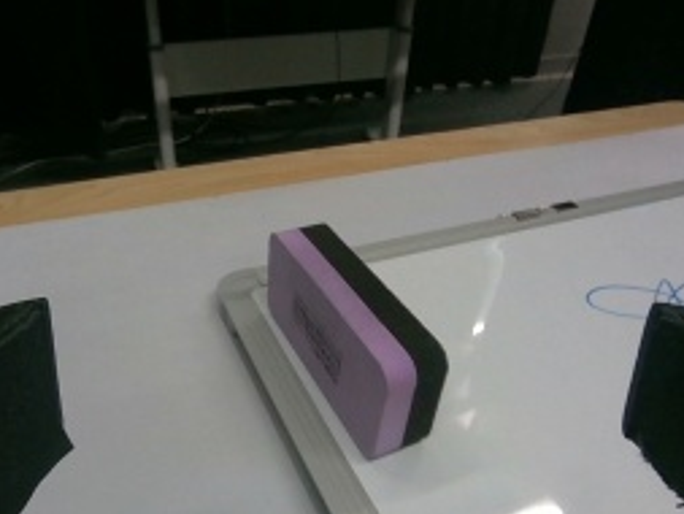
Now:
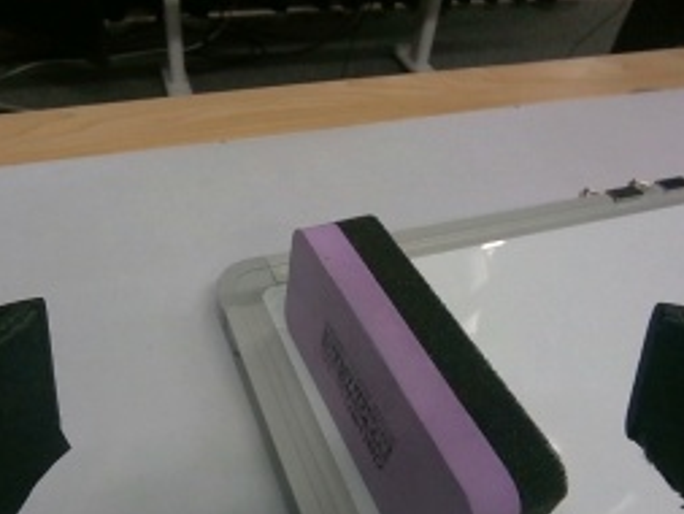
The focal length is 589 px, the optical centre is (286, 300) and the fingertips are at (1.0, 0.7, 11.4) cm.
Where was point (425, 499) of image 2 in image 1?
[361, 385]
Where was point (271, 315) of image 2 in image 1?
[258, 306]
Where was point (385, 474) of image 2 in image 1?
[338, 385]
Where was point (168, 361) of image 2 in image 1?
[183, 343]
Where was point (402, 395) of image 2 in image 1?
[342, 320]
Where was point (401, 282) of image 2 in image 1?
[342, 258]
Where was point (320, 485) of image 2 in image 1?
[296, 405]
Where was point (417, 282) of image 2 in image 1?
[353, 258]
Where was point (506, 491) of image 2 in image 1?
[406, 363]
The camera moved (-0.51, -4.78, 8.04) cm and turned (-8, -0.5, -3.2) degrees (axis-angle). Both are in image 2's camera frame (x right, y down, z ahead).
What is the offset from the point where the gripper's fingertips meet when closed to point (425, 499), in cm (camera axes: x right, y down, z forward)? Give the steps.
Same point in image 1: (361, 385)
Lens distortion: small
Corrected for the turn = (361, 385) rotated by (8, 0.5, 3.2) degrees = (363, 306)
Parallax in y = 306 - 499 = -193 px
Pixels from centre = 306 - 300 = 6 px
Depth = (focal length · move down - pixels from centre · move ahead) / parallax = (589 · (-4.78) - 6 · 8.04) / (-193) = (-2815.42 - 48.24) / (-193) = -2863.66 / (-193) = 14.8 cm
Right of the camera = (x - centre x) · depth / focal length = (425 - 286) · 14.8 / 589 = 3.5 cm
Down from the camera = (y - centre y) · depth / focal length = (499 - 300) · 14.8 / 589 = 5.0 cm
From the fingertips = (right, down, depth) - fingertips = (3.5, 5.0, 14.8) - (1.0, 0.7, 11.4) = (2.5, 4.3, 3.4) cm
Between the fingers? no
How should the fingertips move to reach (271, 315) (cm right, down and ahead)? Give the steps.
Same point in image 1: (258, 306)
Lens distortion: small
Corrected for the turn = (258, 306) rotated by (8, 0.5, 3.2) degrees = (265, 222)
Parallax in y = 222 - 315 = -93 px
Pixels from centre = 222 - 300 = -78 px
Depth = (focal length · move down - pixels from centre · move ahead) / parallax = (589 · (-4.78) - (-78) · 8.04) / (-93) = (-2815.42 - (-627.12)) / (-93) = -2188.3 / (-93) = 23.5 cm
Right of the camera = (x - centre x) · depth / focal length = (271 - 286) · 23.5 / 589 = -0.6 cm
Down from the camera = (y - centre y) · depth / focal length = (315 - 300) · 23.5 / 589 = 0.6 cm
From the fingertips = (right, down, depth) - fingertips = (-0.6, 0.6, 23.5) - (1.0, 0.7, 11.4) = (-1.6, -0.1, 12.1) cm
Between the fingers? no
